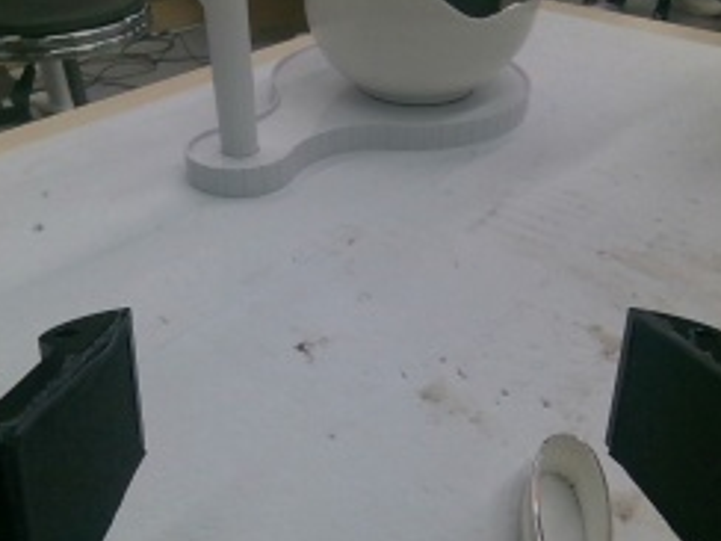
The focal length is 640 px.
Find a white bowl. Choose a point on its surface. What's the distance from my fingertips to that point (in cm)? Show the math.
Where the fingertips would meet: pixel (374, 382), depth ≈ 11.4 cm
White bowl: pixel (409, 48), depth ≈ 34.1 cm
Forward = object depth − fingertip depth = 34.1 − 11.4 = 22.7 cm
Right of the fingertips ≈ 3.8 cm
Down from the fingertips ≈ -16.3 cm
Distance = √(forward² + right² + down²) = √(22.7² + 3.8² + (-16.3)²) = 28.2 cm
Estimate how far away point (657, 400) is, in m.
0.096
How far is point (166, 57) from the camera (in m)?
2.452
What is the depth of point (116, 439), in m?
0.094
